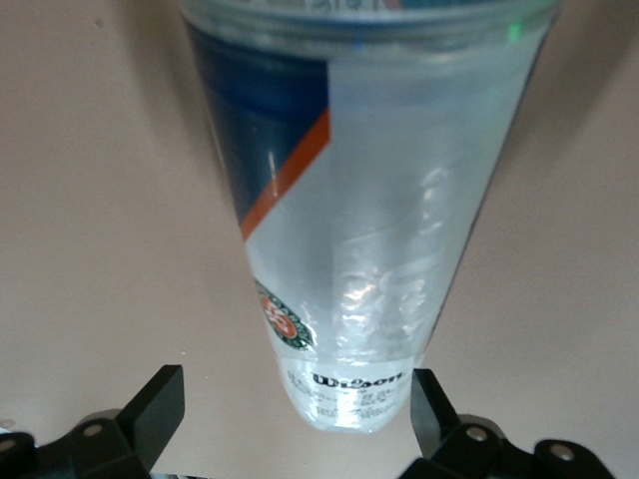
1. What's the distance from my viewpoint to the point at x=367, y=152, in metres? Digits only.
0.091
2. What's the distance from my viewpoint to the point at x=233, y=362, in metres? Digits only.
0.313
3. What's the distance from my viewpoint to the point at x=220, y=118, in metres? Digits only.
0.119
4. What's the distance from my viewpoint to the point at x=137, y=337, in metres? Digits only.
0.293
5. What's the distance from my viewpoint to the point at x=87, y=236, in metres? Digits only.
0.206
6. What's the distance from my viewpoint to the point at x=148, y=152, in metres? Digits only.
0.161
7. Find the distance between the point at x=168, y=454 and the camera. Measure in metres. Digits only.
0.577
